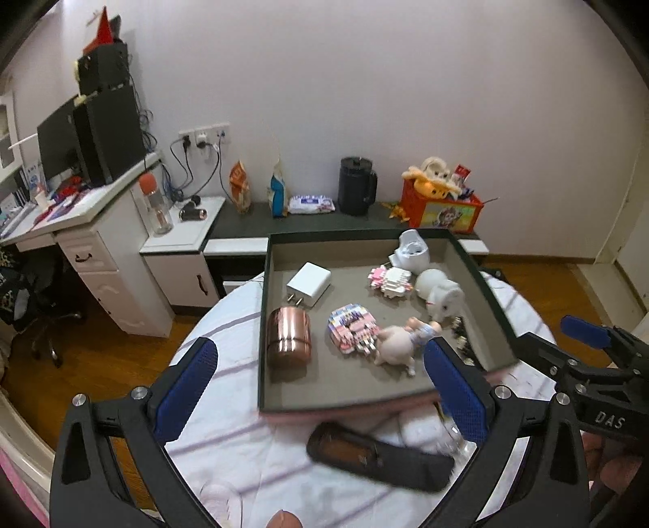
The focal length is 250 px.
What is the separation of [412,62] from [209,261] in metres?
1.16

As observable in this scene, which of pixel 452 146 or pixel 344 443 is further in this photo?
pixel 452 146

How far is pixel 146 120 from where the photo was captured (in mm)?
802

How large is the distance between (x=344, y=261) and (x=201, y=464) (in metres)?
0.33

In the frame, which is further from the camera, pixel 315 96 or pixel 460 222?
pixel 460 222

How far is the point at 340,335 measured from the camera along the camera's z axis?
262 mm

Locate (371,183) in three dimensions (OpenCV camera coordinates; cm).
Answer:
(21.0, -32.9, 93.5)

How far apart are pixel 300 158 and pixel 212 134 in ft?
1.34

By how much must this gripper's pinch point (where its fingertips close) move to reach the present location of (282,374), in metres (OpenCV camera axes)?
(-0.039, 0.080, 0.118)

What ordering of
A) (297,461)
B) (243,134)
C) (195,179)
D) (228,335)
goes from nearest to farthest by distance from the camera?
1. (297,461)
2. (228,335)
3. (243,134)
4. (195,179)

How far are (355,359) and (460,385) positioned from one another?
201mm

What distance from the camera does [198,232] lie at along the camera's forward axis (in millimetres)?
910

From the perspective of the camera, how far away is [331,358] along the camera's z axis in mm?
265

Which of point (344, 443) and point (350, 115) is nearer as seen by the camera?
point (344, 443)

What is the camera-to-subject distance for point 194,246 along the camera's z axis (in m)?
0.85

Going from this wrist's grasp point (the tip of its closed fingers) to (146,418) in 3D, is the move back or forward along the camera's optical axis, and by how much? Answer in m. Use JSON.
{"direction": "back", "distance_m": 0.078}

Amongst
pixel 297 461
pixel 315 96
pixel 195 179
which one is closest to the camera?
pixel 297 461

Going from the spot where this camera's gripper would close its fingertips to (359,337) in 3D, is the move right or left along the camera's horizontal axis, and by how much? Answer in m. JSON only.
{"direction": "right", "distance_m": 0.044}

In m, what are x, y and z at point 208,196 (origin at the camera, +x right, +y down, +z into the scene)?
(-0.542, -0.348, 1.111)

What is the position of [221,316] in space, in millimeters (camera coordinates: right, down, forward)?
(-127, 64, 305)

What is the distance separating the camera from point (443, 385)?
0.280 ft

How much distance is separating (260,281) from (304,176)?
83.5cm

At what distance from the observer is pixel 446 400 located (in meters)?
0.08

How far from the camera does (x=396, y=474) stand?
0.536 ft

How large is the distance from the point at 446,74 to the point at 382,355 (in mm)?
1129

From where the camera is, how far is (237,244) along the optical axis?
0.91 metres

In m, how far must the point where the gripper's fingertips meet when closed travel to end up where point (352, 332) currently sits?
0.14
